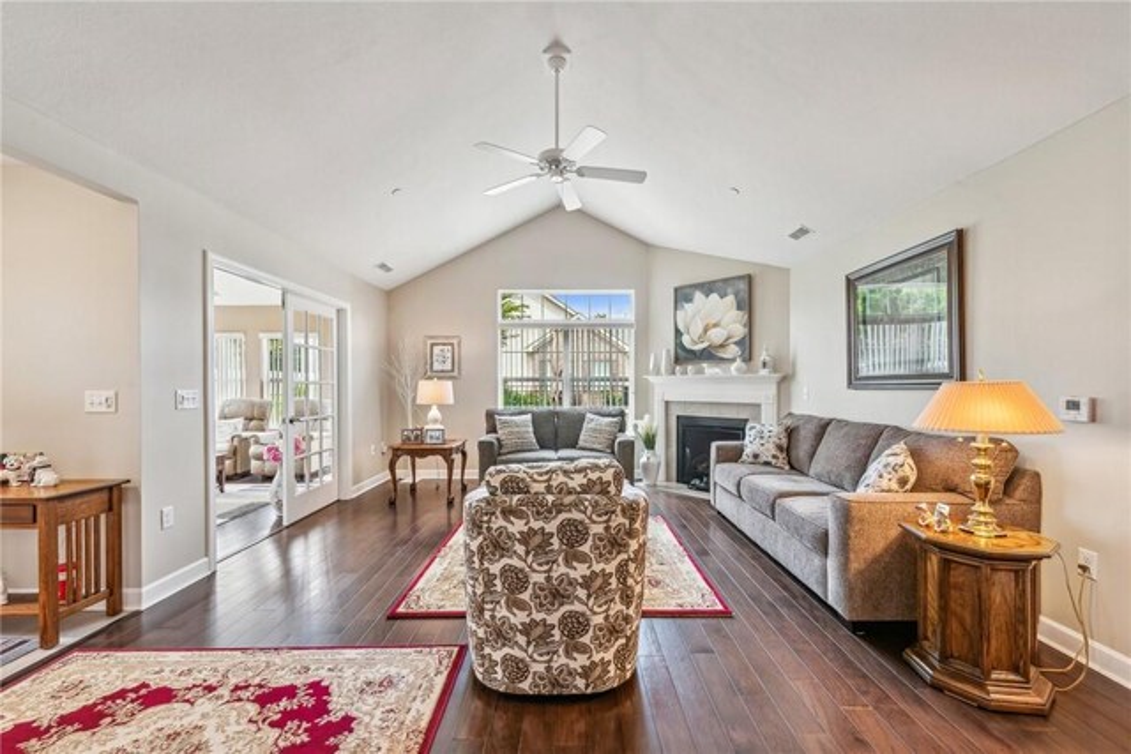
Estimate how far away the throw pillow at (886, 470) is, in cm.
285.0
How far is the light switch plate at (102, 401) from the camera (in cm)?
287.3
